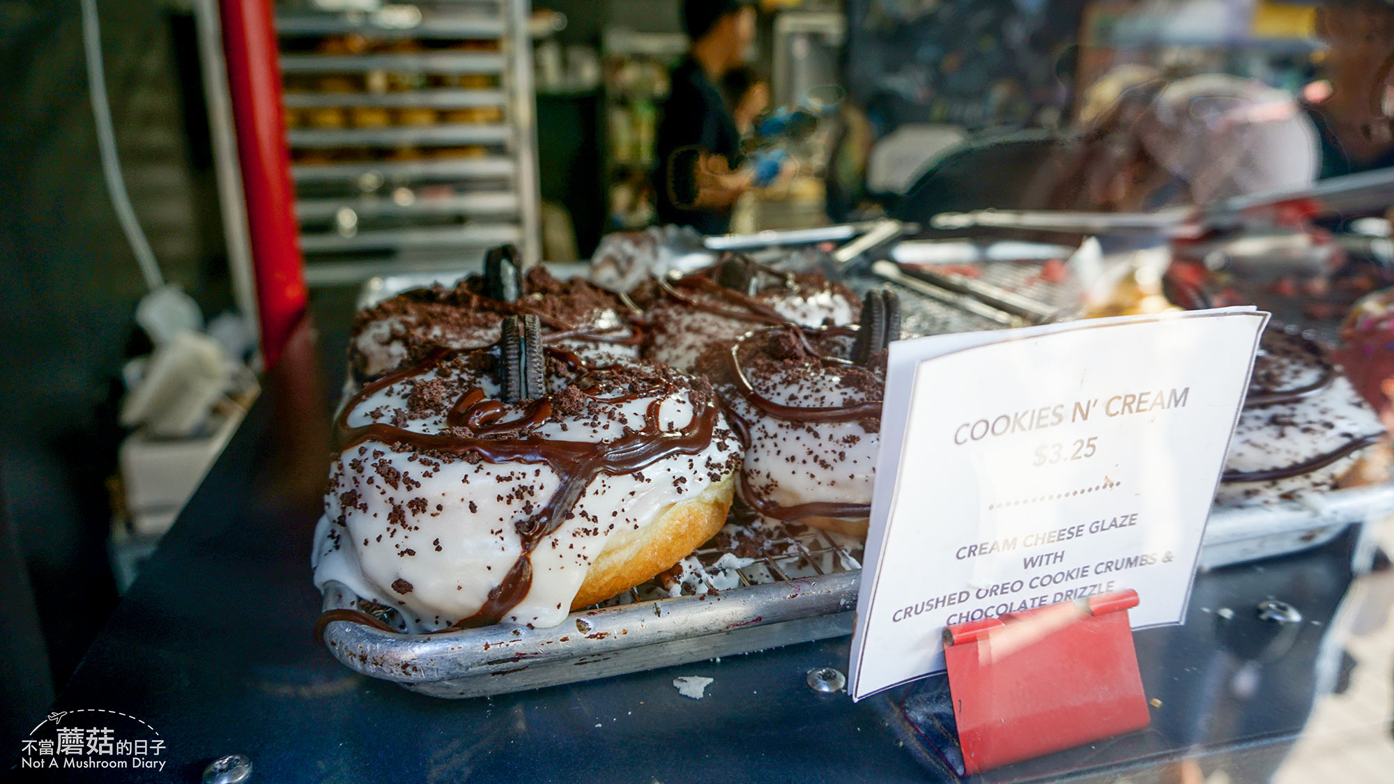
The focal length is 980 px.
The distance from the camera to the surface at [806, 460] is 29.2 centimetres.
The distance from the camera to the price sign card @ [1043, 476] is 21.6 centimetres.
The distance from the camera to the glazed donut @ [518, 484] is 24.6 centimetres.
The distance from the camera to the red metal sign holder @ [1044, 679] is 22.3 centimetres.
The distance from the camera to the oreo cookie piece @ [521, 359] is 26.5 centimetres.
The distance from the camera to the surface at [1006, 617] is 22.6 centimetres.
